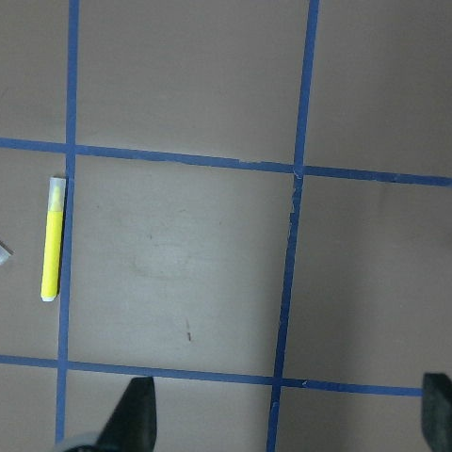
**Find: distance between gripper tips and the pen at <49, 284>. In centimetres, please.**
38.9

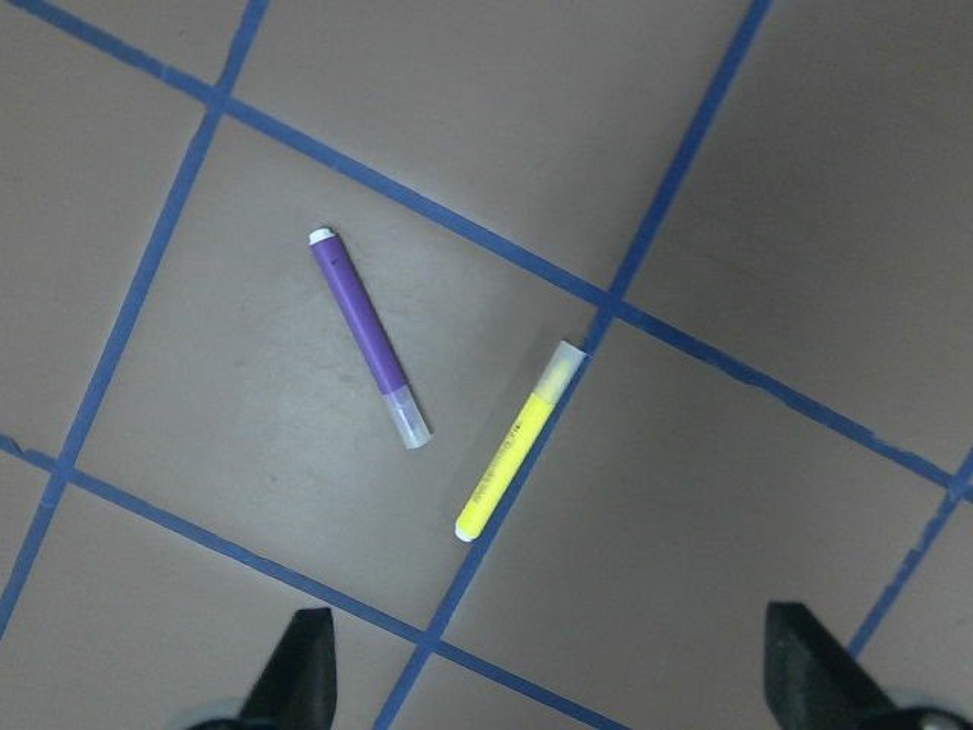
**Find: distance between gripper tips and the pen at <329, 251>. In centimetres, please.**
26.6

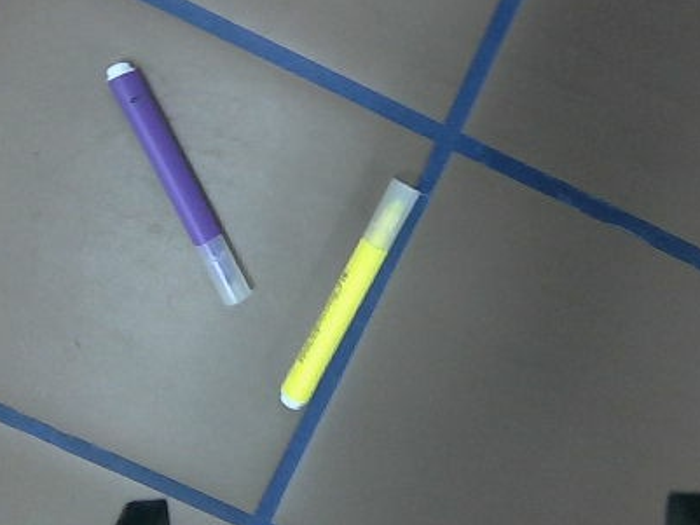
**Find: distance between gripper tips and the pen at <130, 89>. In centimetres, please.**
28.8

